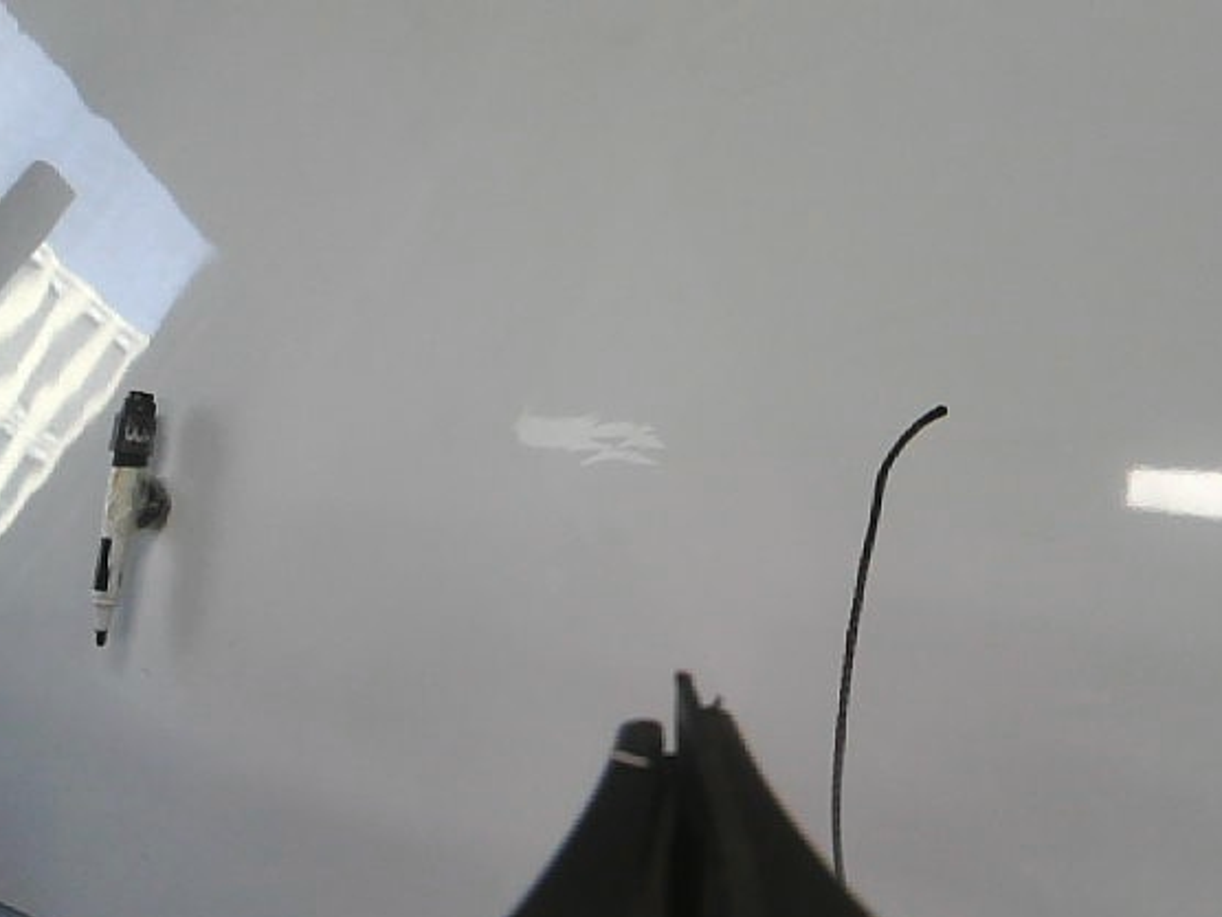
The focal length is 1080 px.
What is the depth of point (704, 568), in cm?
46.3
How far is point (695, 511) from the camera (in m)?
0.47
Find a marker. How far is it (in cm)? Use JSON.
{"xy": [132, 434], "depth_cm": 58.6}
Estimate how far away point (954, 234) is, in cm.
42.5
